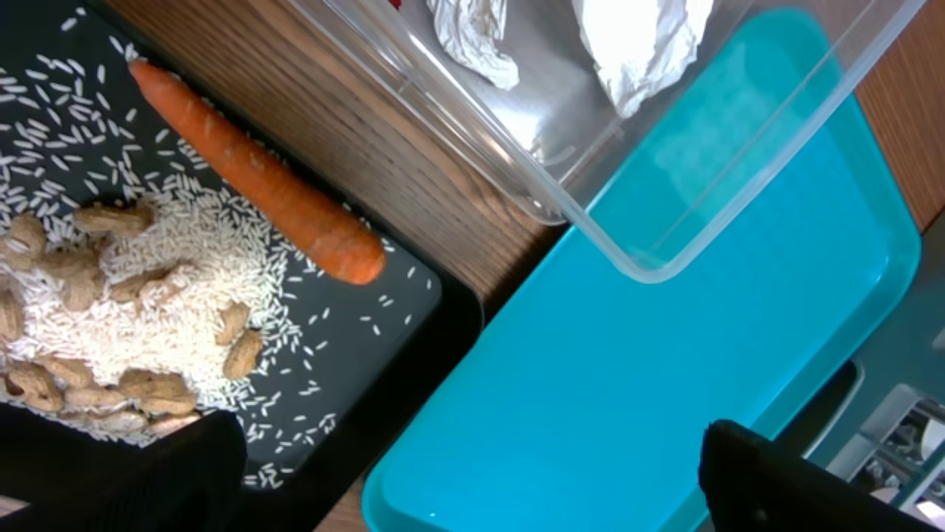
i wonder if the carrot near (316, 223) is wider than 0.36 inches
Yep.

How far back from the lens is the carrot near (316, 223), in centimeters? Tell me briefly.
The carrot near (316, 223) is at a depth of 21.3 centimeters.

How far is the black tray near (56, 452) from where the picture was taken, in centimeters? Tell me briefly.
Seen from the camera, the black tray near (56, 452) lies at a depth of 22.6 centimeters.

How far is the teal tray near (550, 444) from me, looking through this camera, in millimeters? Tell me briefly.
The teal tray near (550, 444) is at a depth of 342 millimeters.

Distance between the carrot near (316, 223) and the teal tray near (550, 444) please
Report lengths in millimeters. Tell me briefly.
The Euclidean distance from the carrot near (316, 223) to the teal tray near (550, 444) measures 230 millimeters.

